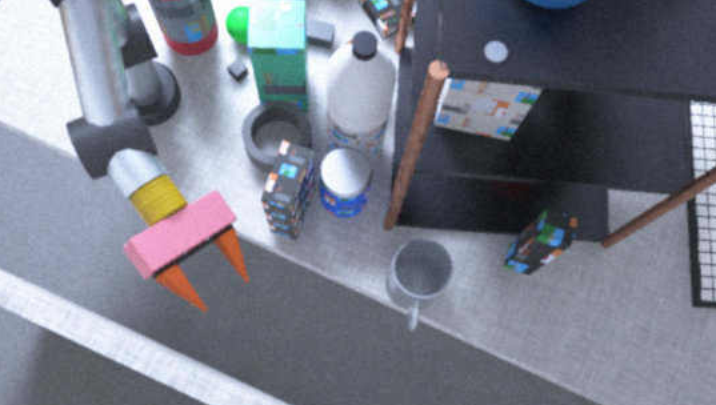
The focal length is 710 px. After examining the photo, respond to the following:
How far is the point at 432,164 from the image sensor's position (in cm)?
83.4

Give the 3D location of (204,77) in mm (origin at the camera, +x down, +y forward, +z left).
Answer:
(-193, 1134, 238)

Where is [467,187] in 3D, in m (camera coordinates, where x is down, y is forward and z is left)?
(-0.023, 1.086, -0.167)

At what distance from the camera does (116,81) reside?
84.3cm

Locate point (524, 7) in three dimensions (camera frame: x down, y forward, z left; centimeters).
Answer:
(-16.9, 61.9, -14.4)

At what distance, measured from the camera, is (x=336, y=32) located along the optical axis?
3.830 feet

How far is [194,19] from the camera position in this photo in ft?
3.458

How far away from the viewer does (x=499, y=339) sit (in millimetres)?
1034

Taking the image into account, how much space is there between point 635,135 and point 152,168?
0.581 m

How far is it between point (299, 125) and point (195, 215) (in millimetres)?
274

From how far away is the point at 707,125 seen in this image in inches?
44.57

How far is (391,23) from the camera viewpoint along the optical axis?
1.144 meters

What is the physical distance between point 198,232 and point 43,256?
114.5 cm

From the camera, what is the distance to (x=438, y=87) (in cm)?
61.0

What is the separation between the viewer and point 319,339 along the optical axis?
1.809 metres
